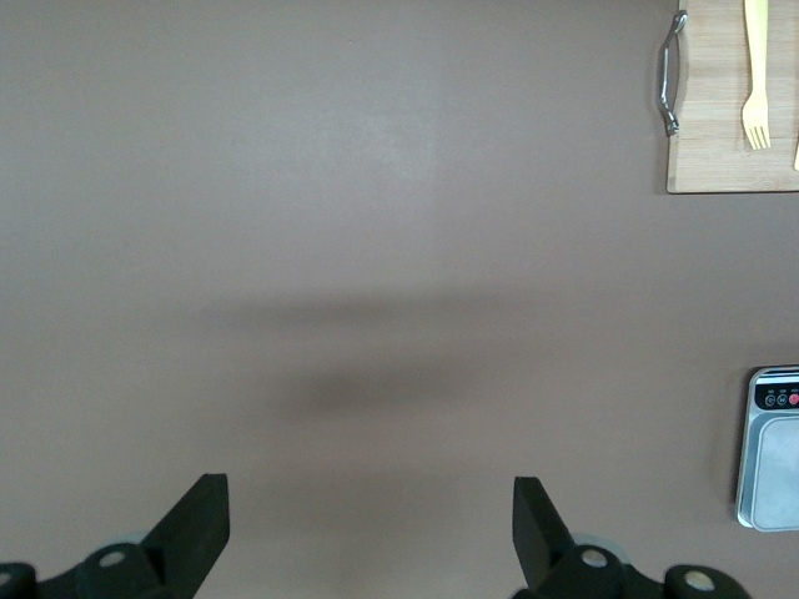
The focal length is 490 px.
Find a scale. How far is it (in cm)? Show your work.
Location: (769, 452)
Edges: (767, 368), (767, 530)
Size in the image = 530 - 368 = 162 px
Actual size: about 19.6 cm
Depth = focal length * actual size / size in the image = 490 * 19.6 / 162 = 59.3 cm
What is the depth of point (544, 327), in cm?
53.4
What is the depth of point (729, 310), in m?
0.546
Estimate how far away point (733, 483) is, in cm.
59.0
